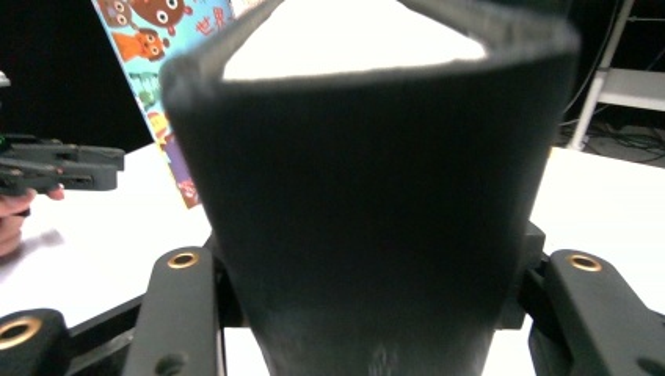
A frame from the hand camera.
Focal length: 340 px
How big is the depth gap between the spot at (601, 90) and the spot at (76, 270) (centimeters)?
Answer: 115.7 centimeters.
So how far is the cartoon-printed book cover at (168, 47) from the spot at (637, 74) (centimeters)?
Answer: 180.5 centimeters.
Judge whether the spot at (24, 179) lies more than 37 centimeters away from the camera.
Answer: No.
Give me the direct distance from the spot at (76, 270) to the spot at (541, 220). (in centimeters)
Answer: 43.5 centimeters.
